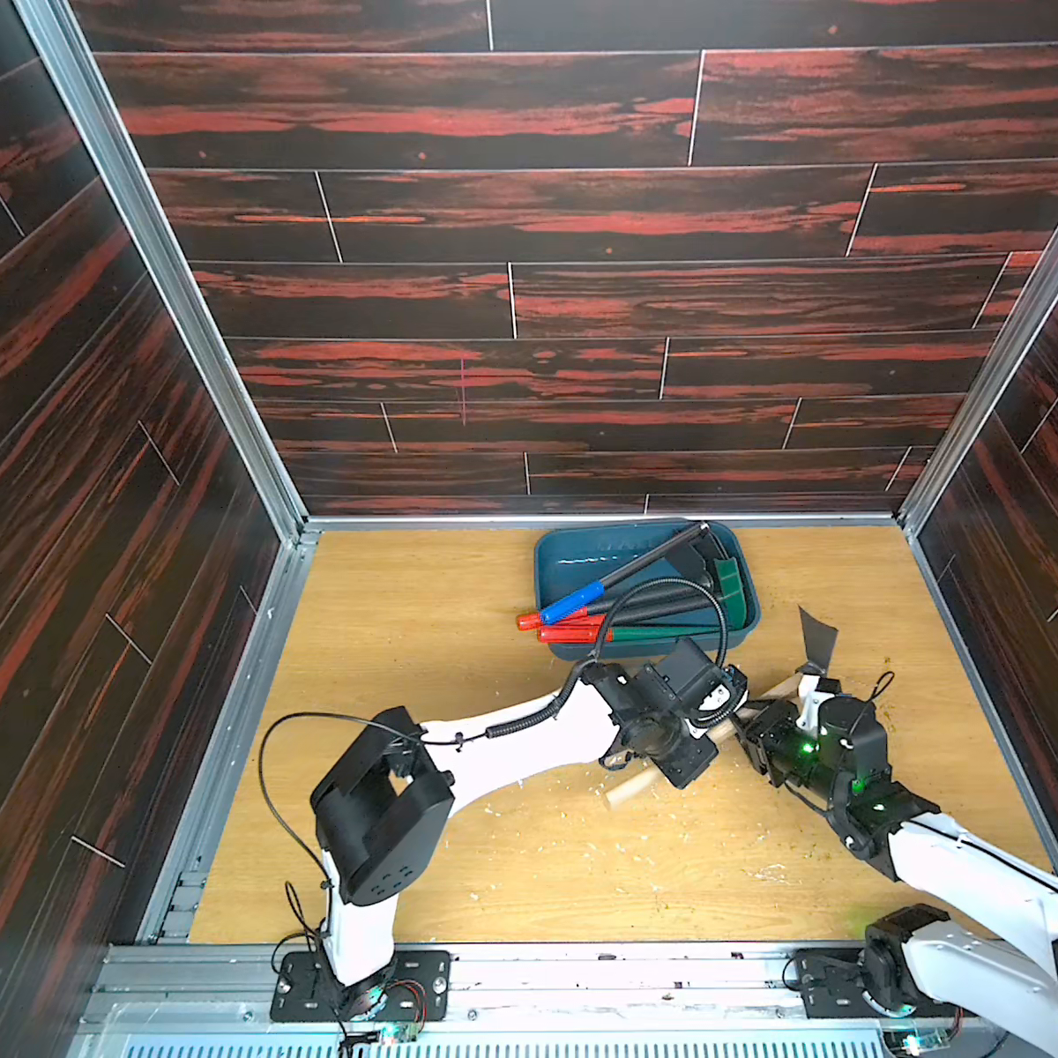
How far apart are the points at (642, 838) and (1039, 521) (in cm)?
74.1
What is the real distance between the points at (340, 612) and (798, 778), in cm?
77.3
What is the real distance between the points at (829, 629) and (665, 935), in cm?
42.9
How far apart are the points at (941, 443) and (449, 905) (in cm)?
107.5
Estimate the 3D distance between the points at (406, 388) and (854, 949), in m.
0.99
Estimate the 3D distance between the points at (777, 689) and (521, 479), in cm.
59.1
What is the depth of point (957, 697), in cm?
99.8
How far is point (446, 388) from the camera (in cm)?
102.6
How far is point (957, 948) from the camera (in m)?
0.60
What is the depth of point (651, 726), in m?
0.61
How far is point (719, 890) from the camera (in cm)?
82.7
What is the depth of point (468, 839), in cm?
86.9
